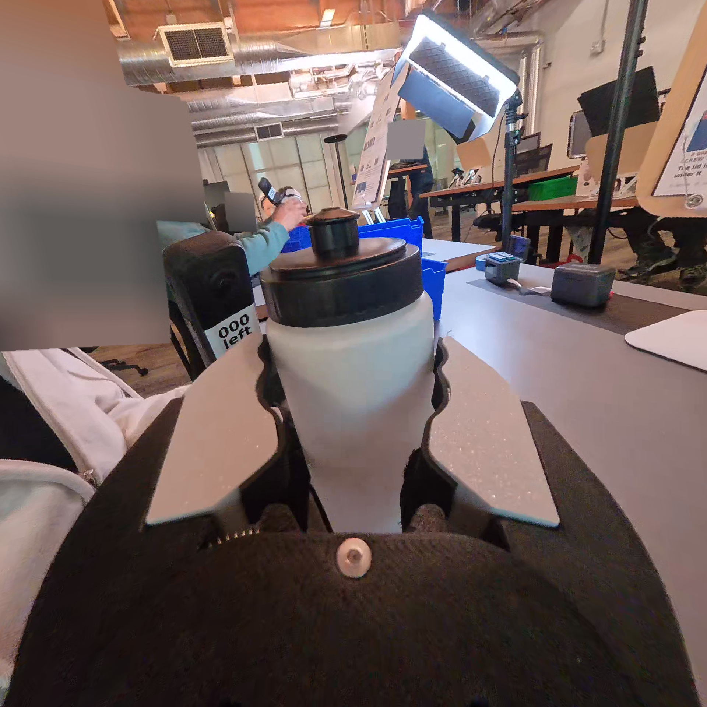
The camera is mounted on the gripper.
The point at <419, 240> appears at a camera distance of 0.77 meters.
The point at <656, 44> appears at a camera distance of 3.27 meters.
The point at <94, 469> appears at a camera distance of 0.19 meters.
The point at <542, 220> appears at a camera distance of 1.96 meters.
The point at <12, 373> appears at a camera distance of 0.18 meters.
The point at <703, 219> appears at a camera distance of 1.27 meters.
